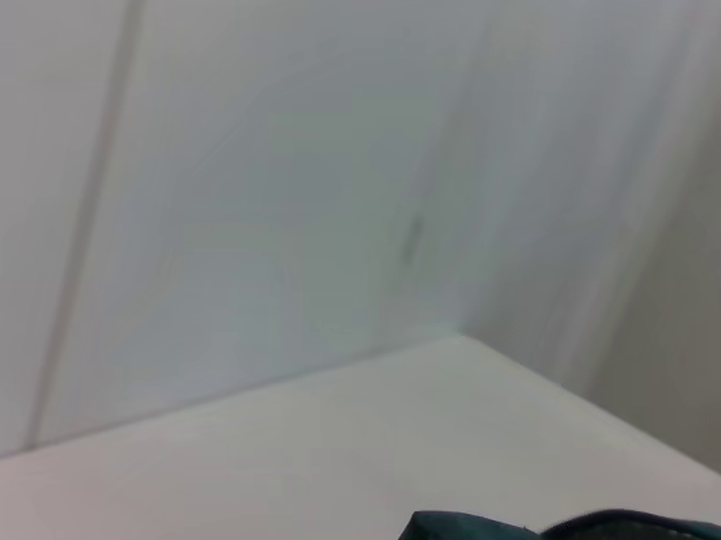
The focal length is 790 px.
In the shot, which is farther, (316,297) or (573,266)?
(573,266)

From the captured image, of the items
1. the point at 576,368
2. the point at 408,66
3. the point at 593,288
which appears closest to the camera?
the point at 408,66

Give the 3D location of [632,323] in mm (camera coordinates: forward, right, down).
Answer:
(1865, 627, 124)

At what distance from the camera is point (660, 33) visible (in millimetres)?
1082

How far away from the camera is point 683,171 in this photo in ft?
5.44

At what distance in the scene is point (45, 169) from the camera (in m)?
0.39

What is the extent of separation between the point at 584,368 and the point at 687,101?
2.012 feet

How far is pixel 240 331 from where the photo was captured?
584 millimetres

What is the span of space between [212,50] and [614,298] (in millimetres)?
1372

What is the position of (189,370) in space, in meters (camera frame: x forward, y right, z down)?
(0.557, -0.120, 0.071)

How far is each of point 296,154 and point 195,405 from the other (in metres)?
0.20

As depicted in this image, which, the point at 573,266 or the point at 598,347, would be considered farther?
the point at 598,347

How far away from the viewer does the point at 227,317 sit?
22.15 inches

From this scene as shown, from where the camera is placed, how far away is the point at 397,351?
85.6 cm

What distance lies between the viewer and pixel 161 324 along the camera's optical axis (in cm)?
50.9

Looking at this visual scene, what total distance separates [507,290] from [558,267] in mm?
180

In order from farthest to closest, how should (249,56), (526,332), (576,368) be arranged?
(576,368) > (526,332) > (249,56)

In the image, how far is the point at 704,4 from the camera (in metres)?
1.21

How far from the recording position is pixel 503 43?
719mm

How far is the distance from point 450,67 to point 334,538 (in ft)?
1.25

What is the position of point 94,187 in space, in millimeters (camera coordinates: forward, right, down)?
(415, -139, -43)

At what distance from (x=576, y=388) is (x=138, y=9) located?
1.56 m
